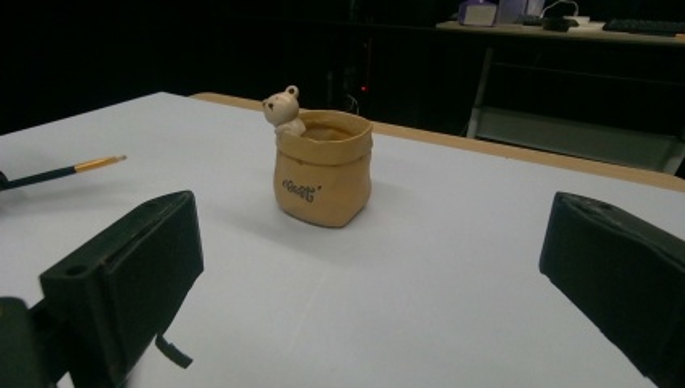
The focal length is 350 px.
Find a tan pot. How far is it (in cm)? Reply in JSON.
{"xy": [322, 173], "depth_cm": 26.3}
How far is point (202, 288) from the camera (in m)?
0.233
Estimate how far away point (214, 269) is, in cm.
25.0
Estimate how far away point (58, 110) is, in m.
1.088
